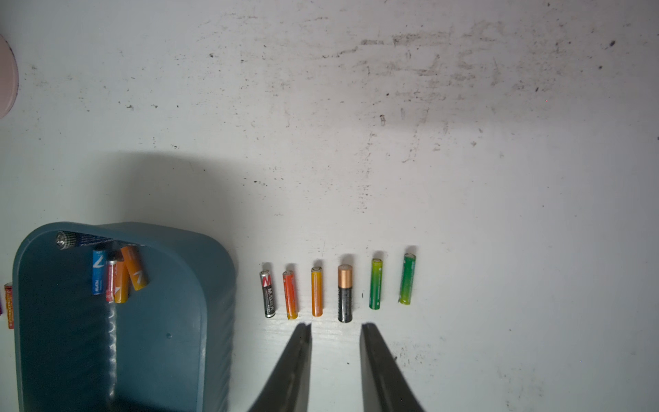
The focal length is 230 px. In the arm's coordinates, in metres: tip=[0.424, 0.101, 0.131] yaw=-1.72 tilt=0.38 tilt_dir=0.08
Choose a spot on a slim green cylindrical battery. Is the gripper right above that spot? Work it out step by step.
Slim green cylindrical battery: at (376, 263)
Where the gripper would land: (342, 249)
Gap right in the image ≈ 0.032 m
Gap up in the image ≈ -0.009 m
Image right, in the arm's axes = (cos(yaw), sin(yaw)) = (cos(-1.72), sin(-1.72)) = (-0.149, -0.989)
Image up, in the arm's axes = (-sin(yaw), cos(yaw)) = (0.989, -0.149)
Move = gap right × image right + gap up × image up = 0.032 × (-0.149, -0.989) + (-0.009) × (0.989, -0.149) = (-0.014, -0.030) m
Target = tip + move = (0.424, 0.101) + (-0.014, -0.030) = (0.410, 0.071) m
Length of the move = √((-0.014)² + (-0.030)²) = 0.033 m
Lined up (within 0.02 m)? 0.033 ≥ 0.02, so no
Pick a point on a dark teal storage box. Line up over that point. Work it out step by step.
Dark teal storage box: at (142, 354)
Where the gripper would land: (342, 249)
Gap right in the image ≈ -0.214 m
Gap up in the image ≈ -0.116 m
Image right, in the arm's axes = (cos(yaw), sin(yaw)) = (cos(-1.72), sin(-1.72)) = (-0.149, -0.989)
Image up, in the arm's axes = (-sin(yaw), cos(yaw)) = (0.989, -0.149)
Move = gap right × image right + gap up × image up = -0.214 × (-0.149, -0.989) + (-0.116) × (0.989, -0.149) = (-0.083, 0.229) m
Target = tip + move = (0.424, 0.101) + (-0.083, 0.229) = (0.341, 0.330) m
Length of the move = √((-0.083)² + 0.229²) = 0.244 m
Lined up before moving (within 0.02 m)? 0.244 ≥ 0.02, so no
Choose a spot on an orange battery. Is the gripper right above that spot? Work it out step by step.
Orange battery: at (122, 276)
Where the gripper would land: (342, 249)
Gap right in the image ≈ -0.223 m
Gap up in the image ≈ -0.032 m
Image right, in the arm's axes = (cos(yaw), sin(yaw)) = (cos(-1.72), sin(-1.72)) = (-0.149, -0.989)
Image up, in the arm's axes = (-sin(yaw), cos(yaw)) = (0.989, -0.149)
Move = gap right × image right + gap up × image up = -0.223 × (-0.149, -0.989) + (-0.032) × (0.989, -0.149) = (0.002, 0.225) m
Target = tip + move = (0.424, 0.101) + (0.002, 0.225) = (0.426, 0.326) m
Length of the move = √(0.002² + 0.225²) = 0.225 m
Lined up (within 0.02 m)? 0.225 ≥ 0.02, so no
